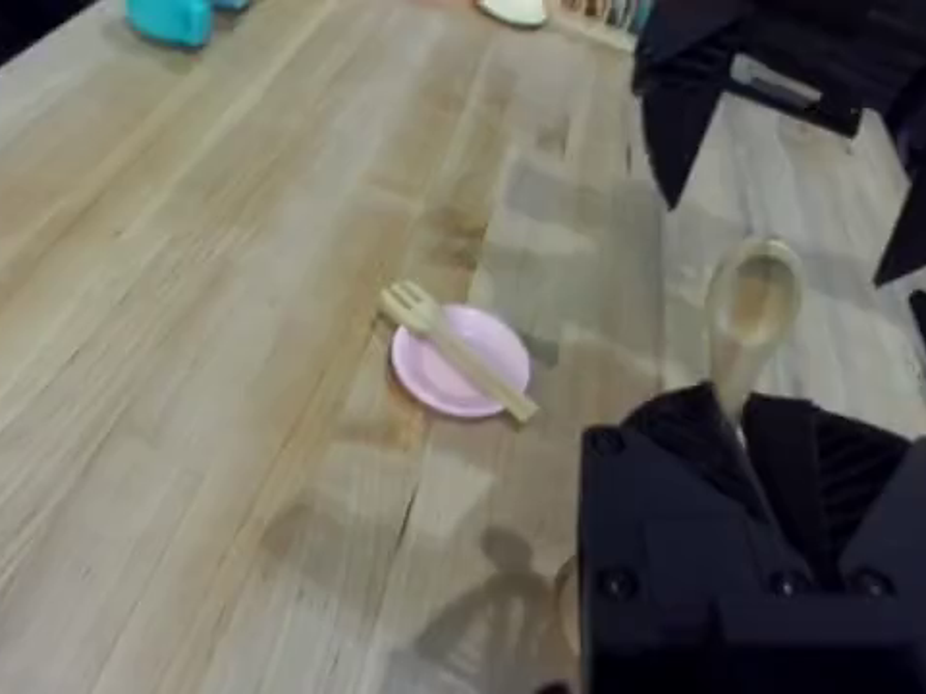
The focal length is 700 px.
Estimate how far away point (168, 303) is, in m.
0.368
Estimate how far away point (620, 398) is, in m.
0.434
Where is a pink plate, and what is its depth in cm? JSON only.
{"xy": [433, 382], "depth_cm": 38.9}
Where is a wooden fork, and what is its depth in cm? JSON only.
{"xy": [411, 307], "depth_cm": 39.8}
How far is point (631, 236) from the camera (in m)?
0.552
